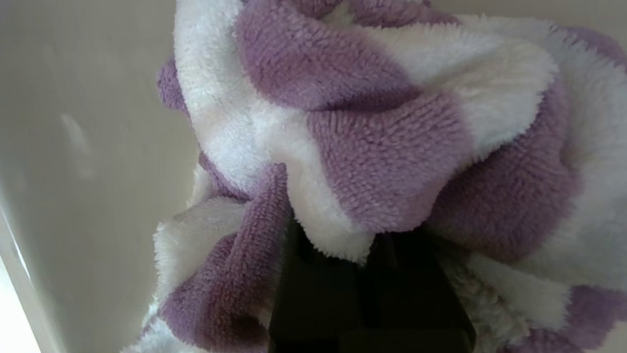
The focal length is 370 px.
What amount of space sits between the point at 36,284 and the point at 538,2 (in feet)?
1.148

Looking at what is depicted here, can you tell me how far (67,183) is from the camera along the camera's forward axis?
0.223 m

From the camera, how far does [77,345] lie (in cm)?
27.9

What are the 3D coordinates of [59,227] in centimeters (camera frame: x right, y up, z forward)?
(-16.6, -3.3, 24.0)

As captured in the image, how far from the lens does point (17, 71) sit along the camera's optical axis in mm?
207

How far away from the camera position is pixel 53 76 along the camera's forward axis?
0.650 feet

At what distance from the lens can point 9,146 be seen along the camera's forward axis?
233 millimetres

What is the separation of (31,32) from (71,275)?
6.14 inches

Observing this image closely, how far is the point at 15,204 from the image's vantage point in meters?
0.254

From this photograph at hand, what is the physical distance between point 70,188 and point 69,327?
120 mm

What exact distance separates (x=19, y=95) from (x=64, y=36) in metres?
0.060

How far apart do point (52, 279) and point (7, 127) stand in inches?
4.32

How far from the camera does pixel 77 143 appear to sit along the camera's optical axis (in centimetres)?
20.9

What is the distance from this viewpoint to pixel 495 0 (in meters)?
0.136

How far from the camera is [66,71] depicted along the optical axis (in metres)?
0.193

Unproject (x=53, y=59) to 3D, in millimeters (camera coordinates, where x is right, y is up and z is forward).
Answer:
(-137, 62, 193)

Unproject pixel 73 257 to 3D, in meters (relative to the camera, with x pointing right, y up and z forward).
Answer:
(-0.159, -0.054, 0.244)
